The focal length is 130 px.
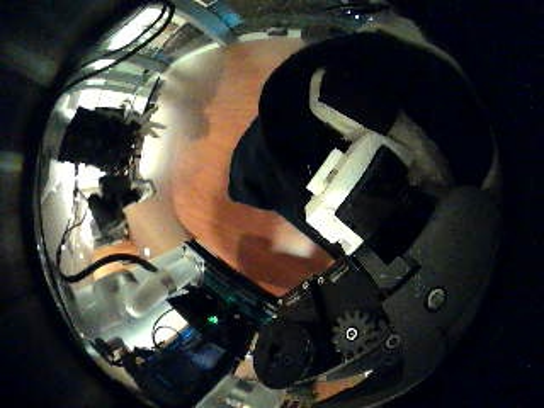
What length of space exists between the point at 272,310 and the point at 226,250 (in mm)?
266

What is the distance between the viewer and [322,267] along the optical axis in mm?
217

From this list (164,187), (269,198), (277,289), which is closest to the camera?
(269,198)

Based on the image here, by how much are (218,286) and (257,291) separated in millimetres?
160

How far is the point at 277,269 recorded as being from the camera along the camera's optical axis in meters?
0.252

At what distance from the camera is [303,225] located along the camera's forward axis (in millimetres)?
209

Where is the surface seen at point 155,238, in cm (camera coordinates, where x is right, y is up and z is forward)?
(-241.9, -82.3, 212.9)

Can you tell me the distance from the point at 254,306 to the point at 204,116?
1.999ft

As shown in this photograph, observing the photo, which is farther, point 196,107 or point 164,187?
point 164,187

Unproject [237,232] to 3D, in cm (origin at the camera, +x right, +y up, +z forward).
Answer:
(-6.8, -7.0, 27.7)

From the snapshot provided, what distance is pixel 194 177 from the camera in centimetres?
30.8

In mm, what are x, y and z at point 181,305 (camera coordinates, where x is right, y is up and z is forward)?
(-341, -412, 346)

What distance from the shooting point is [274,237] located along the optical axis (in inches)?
9.66

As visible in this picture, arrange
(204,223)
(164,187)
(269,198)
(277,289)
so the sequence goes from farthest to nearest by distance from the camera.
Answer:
(164,187) → (204,223) → (277,289) → (269,198)

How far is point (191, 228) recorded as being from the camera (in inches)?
13.43

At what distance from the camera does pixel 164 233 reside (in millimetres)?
1886

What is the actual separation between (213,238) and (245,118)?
29.6 cm

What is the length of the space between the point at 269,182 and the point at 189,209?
0.267 metres

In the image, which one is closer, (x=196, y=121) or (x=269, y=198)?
(x=269, y=198)

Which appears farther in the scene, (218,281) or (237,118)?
(218,281)

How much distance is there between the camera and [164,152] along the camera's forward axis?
1.195 feet

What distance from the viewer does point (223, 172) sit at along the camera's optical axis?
0.886 feet

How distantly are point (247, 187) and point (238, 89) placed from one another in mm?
239
